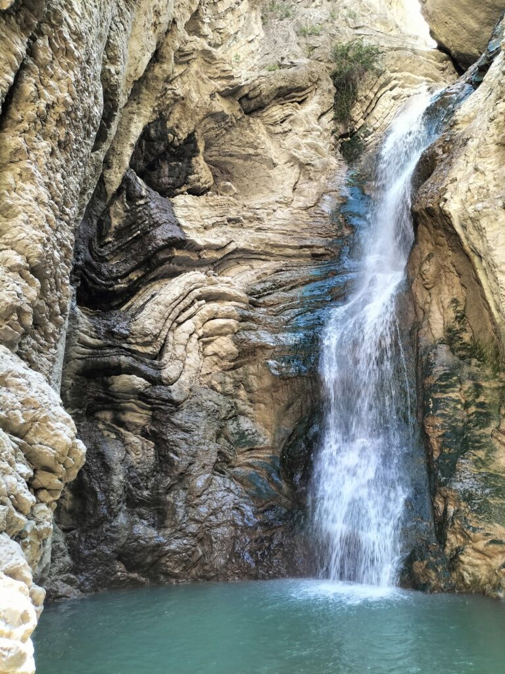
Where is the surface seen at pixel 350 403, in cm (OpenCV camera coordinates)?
(163, 109, 927)

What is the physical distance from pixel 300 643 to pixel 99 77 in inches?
262

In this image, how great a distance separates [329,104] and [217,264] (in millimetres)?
6415

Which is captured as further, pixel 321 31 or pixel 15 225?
pixel 321 31

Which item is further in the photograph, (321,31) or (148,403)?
(321,31)

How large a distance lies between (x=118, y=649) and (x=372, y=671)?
222 centimetres

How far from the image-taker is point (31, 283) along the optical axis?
17.0ft

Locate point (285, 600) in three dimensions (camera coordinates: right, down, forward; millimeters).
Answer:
(380, 3073, 6547)

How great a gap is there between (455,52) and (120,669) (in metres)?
16.5

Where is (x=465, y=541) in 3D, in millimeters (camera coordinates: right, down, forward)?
(2622, 2516, 6914)

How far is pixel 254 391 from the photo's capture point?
9.71 meters

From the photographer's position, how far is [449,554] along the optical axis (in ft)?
23.0

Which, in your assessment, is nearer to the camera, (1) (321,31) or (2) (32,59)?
(2) (32,59)

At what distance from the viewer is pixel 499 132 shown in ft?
26.2

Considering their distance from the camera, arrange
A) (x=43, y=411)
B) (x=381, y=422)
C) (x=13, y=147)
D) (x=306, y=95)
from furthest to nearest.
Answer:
1. (x=306, y=95)
2. (x=381, y=422)
3. (x=13, y=147)
4. (x=43, y=411)

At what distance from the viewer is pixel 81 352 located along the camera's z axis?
8711mm

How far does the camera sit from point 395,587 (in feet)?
23.7

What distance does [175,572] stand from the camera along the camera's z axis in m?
7.95

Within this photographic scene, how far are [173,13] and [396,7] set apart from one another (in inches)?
488

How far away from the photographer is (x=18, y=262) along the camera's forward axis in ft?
16.3

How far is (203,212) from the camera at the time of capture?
38.5 feet

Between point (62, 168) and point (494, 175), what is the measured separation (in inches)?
227

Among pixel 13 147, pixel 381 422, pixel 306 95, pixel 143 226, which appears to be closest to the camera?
pixel 13 147
